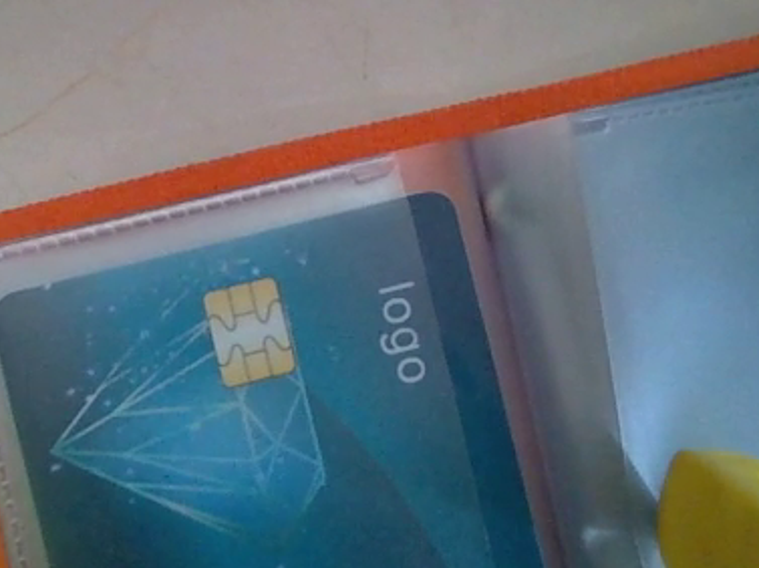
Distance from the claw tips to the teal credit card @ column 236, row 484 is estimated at 0.6 cm.
